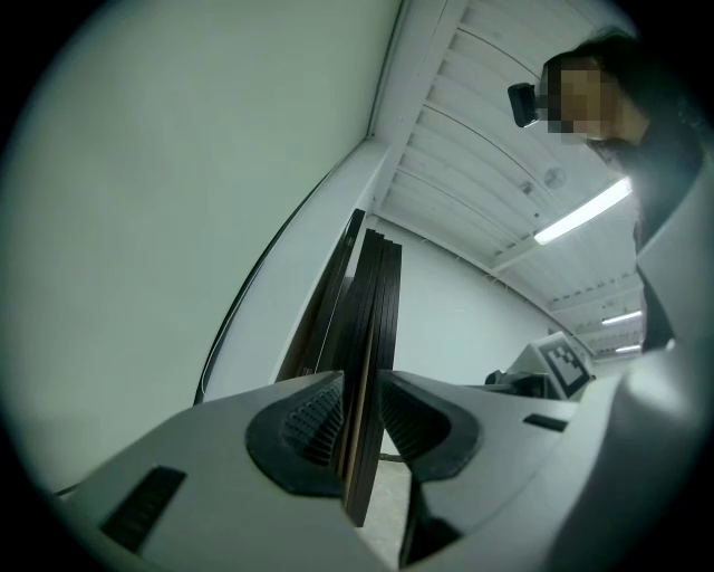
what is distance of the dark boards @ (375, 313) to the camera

I'd estimate 90.5 cm.

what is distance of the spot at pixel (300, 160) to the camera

I'd estimate 59.2 cm.

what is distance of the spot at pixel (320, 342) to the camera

I'd estimate 71.0 cm.

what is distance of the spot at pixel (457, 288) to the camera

I'd estimate 210.7 cm.

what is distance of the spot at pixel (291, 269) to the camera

I'd estimate 72.3 cm.

